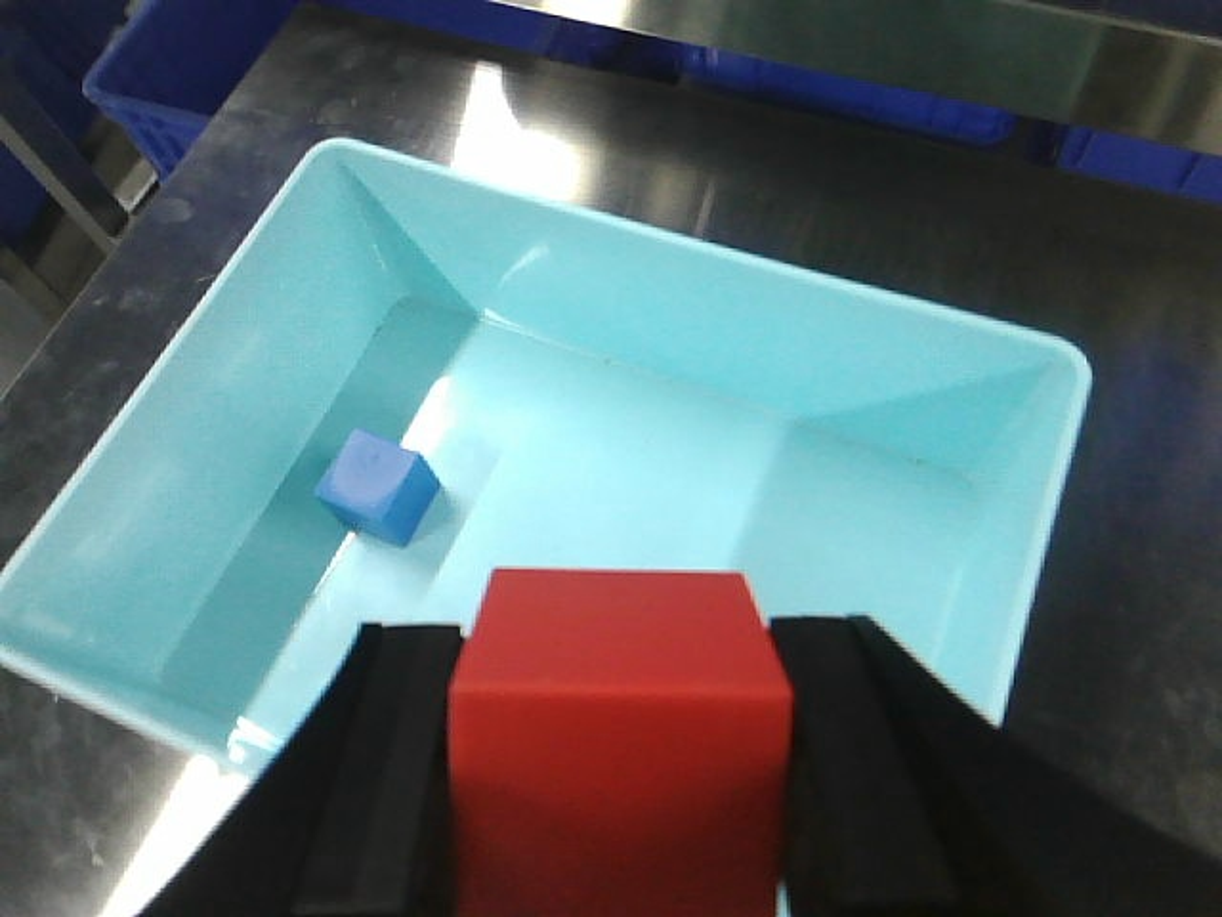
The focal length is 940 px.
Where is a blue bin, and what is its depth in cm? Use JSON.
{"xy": [625, 396], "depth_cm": 44.7}
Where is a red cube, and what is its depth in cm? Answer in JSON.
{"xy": [621, 702], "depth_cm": 9.4}
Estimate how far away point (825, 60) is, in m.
0.466
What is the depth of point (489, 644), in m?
0.103
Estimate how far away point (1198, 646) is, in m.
0.381
